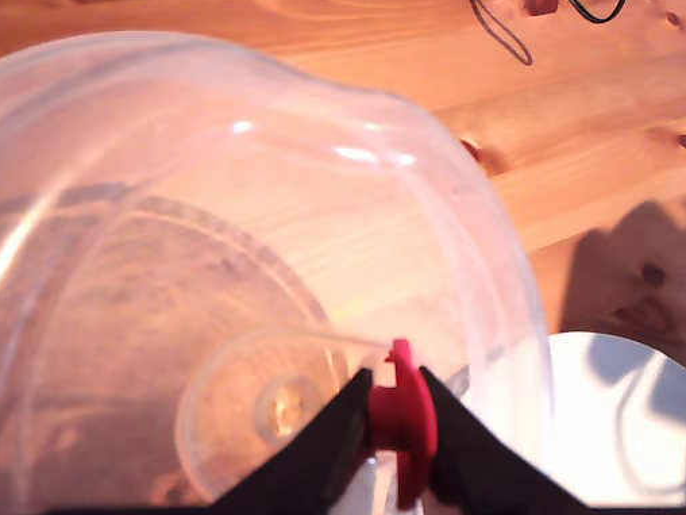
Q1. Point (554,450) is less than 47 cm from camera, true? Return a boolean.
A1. True

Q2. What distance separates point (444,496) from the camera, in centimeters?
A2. 9.3 cm.

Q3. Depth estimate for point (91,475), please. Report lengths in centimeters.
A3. 21.9 cm.

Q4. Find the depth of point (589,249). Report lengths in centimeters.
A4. 34.1 cm.

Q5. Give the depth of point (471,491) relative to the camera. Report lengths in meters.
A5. 0.081 m.

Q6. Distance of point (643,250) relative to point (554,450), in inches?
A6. 5.5 in.

